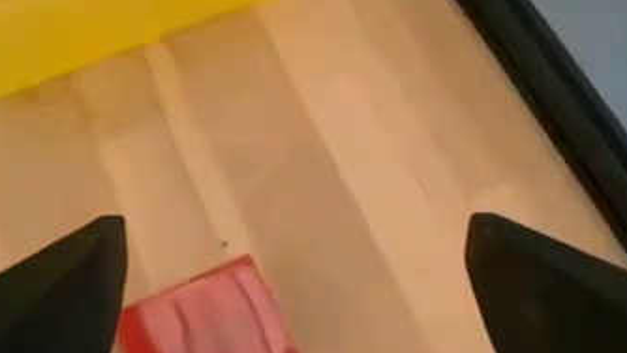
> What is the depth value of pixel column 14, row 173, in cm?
Roughly 24.5 centimeters.
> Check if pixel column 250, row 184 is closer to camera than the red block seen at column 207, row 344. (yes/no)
No.
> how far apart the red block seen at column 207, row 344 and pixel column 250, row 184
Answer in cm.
My estimate is 7.5 centimeters.
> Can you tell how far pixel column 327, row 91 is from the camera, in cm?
Around 28.4 centimeters.
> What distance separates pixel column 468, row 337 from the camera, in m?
Maybe 0.255 meters.
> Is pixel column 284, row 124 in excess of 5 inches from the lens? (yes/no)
Yes.
